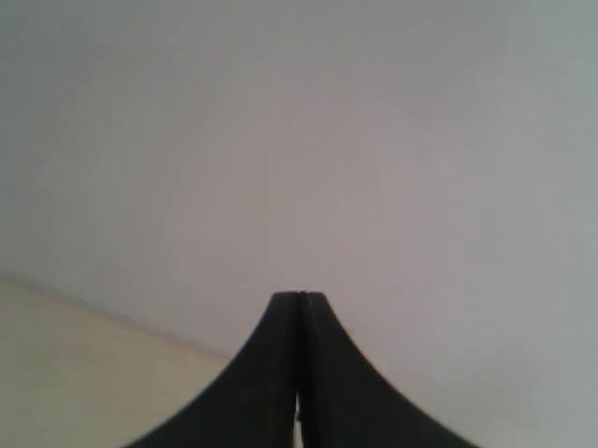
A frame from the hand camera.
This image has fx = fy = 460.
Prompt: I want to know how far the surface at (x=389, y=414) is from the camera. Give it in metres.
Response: 0.067

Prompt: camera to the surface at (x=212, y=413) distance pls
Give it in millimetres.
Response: 66

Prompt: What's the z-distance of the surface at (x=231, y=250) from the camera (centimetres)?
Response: 56.4

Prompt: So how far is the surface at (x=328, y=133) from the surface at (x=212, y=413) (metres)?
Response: 0.439

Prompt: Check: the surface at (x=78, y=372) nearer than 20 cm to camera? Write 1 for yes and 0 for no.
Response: 0

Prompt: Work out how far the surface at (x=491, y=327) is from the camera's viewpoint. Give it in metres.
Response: 0.578

